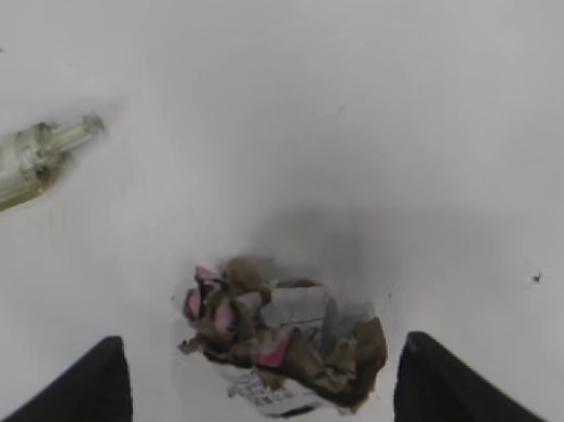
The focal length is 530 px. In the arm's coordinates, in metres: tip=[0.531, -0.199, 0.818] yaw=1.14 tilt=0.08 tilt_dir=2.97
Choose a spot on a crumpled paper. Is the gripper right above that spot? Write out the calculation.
Crumpled paper: pixel (284, 345)
Going straight down, the gripper lands at: (259, 331)
Gap right in the image ≈ 0.006 m
Gap up in the image ≈ -0.003 m
Image right, in the arm's axes = (cos(yaw), sin(yaw)) = (cos(1.14), sin(1.14)) = (0.418, 0.909)
Image up, in the arm's axes = (-sin(yaw), cos(yaw)) = (-0.909, 0.418)
Move = gap right × image right + gap up × image up = 0.006 × (0.418, 0.909) + (-0.003) × (-0.909, 0.418) = (0.005, 0.004) m
Goal = tip + move = (0.531, -0.199) + (0.005, 0.004) = (0.536, -0.195) m
Distance to move = √(0.005² + 0.004²) = 0.006 m
Lined up (within 0.02 m)? 0.006 < 0.02, so yes
